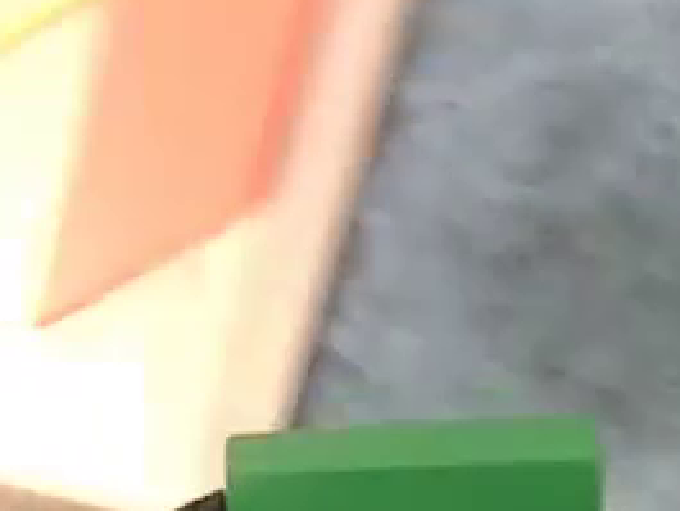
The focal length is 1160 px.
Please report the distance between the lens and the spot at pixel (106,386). The distance from the camera to the spot at pixel (106,386) is 17.4cm.
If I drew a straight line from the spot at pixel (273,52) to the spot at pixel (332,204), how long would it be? Taking depth into account, the spot at pixel (273,52) and the spot at pixel (332,204) are 2.2cm apart.
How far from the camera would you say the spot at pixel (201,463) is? From where the picture was taken, the spot at pixel (201,463) is about 17.2cm away.
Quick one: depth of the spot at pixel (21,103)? Along the camera's viewing axis, the spot at pixel (21,103) is 16.9cm out.
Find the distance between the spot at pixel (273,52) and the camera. The spot at pixel (273,52) sits 16.0cm from the camera.
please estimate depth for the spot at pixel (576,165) In camera coordinates, the spot at pixel (576,165) has a depth of 17.1cm.
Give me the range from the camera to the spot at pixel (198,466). From the lens, the spot at pixel (198,466) is about 17.3cm away.
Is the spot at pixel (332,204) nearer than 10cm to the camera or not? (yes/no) No
